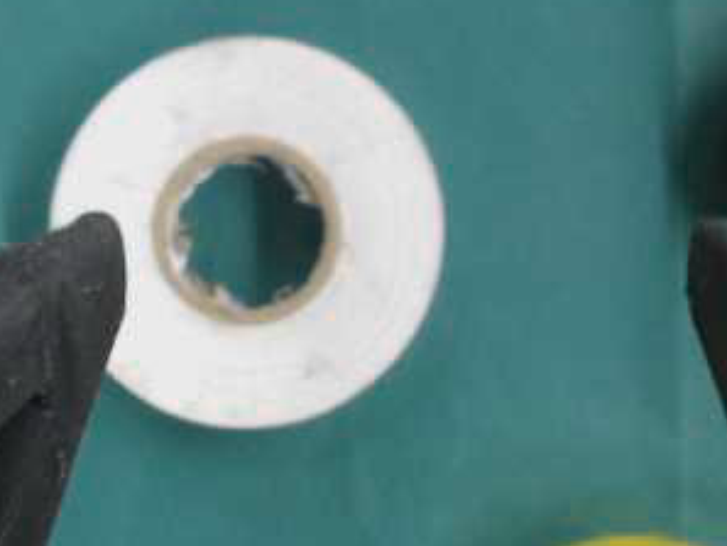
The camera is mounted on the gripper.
The depth of the surface at [674, 128] is 326 millimeters.
Looking through the camera, the surface at [632, 427] is about 326 millimeters away.
Along the camera's viewing axis, the surface at [341, 99] is 306 millimeters out.
The distance between the lens and the surface at [268, 410] is 306 millimeters.
The z-distance from the camera to the surface at [419, 517] is 325 millimeters.
The scene depth at the surface at [231, 532] is 324 millimeters.
